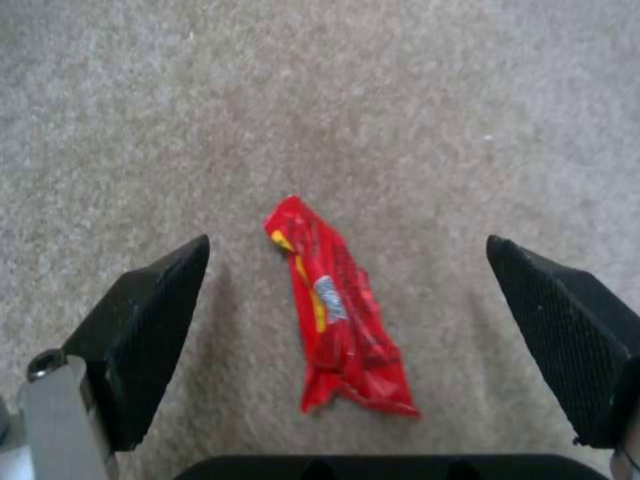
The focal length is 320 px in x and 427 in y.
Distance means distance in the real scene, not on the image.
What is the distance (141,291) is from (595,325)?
4.36 inches

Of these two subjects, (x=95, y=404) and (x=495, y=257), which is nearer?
(x=95, y=404)

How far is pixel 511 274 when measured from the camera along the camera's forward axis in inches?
4.33

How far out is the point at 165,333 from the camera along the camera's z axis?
0.085 m

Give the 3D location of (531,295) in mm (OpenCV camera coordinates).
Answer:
(65, 13, 99)

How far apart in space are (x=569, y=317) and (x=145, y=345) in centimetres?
10.7

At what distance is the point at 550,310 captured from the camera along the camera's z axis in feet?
0.301

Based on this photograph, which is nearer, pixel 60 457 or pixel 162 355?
pixel 60 457

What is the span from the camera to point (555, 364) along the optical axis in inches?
3.56

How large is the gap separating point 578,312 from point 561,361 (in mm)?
13

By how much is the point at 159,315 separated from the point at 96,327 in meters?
0.014

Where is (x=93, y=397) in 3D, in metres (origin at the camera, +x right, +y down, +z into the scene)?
(-0.045, 0.024, 0.064)

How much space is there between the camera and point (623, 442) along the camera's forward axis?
0.074 meters

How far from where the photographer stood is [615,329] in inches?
2.96

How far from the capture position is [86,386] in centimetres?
6.2

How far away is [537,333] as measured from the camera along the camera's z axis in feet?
0.320

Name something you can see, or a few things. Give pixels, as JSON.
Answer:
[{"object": "red wrapper", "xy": [337, 314]}]
